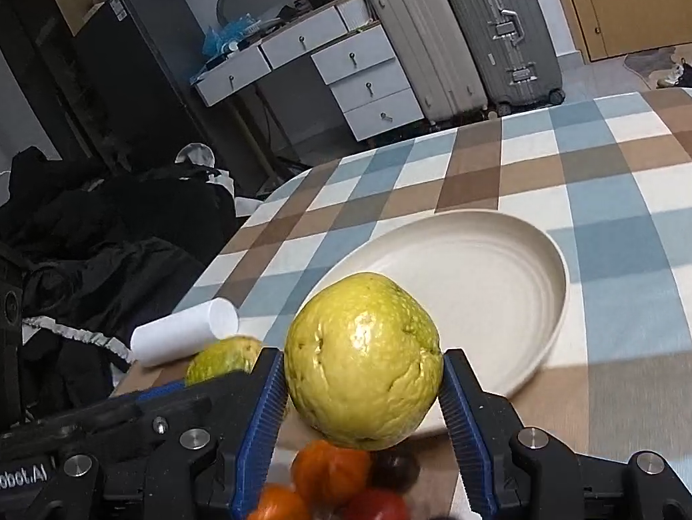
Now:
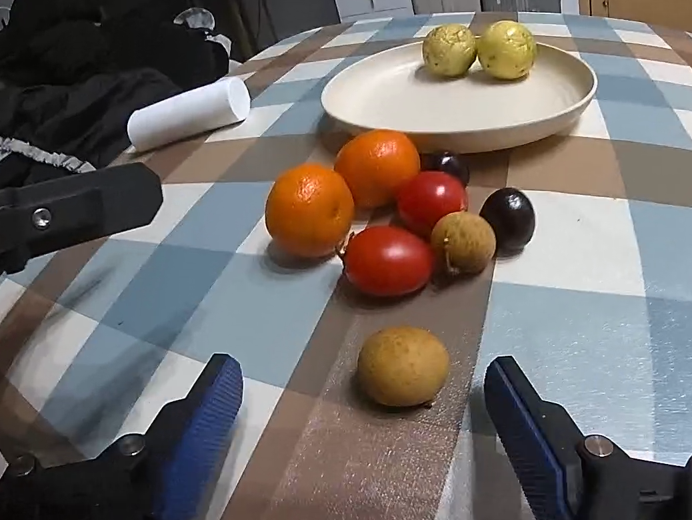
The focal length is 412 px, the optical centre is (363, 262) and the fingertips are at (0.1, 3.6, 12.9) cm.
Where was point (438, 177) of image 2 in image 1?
[379, 498]
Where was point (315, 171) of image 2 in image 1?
[275, 491]
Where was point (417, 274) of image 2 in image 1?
out of view
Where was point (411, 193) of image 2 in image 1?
[356, 515]
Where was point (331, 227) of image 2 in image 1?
out of view
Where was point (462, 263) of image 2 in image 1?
out of view
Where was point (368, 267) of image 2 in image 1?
out of view
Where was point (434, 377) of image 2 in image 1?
out of view
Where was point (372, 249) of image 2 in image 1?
out of view
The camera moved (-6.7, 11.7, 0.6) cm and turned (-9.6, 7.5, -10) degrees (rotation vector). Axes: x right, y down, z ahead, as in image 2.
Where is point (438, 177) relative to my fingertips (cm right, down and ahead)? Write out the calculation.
Match in image 1: (379, 498)
Lens distortion: too large to triangulate
Depth by eye ≈ 17.6 cm
Right of the camera = (x − centre x) × depth ÷ focal length = (438 − 363) × 17.6 ÷ 412 = 3.2 cm
Down from the camera = (y − centre y) × depth ÷ focal length = (177 − 262) × 17.6 ÷ 412 = -3.6 cm
From the fingertips = (right, down, depth) − fingertips = (3.2, -3.6, 17.6) − (0.1, 3.6, 12.9) = (3.1, -7.2, 4.7) cm
Between the fingers? no
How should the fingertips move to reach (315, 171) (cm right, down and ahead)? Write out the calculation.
Match in image 1: (275, 491)
Lens distortion: too large to triangulate
Depth by eye ≈ 17.8 cm
Right of the camera = (x − centre x) × depth ÷ focal length = (315 − 363) × 17.8 ÷ 412 = -2.1 cm
Down from the camera = (y − centre y) × depth ÷ focal length = (171 − 262) × 17.8 ÷ 412 = -3.9 cm
From the fingertips = (right, down, depth) − fingertips = (-2.1, -3.9, 17.8) − (0.1, 3.6, 12.9) = (-2.2, -7.5, 4.9) cm
Between the fingers? no
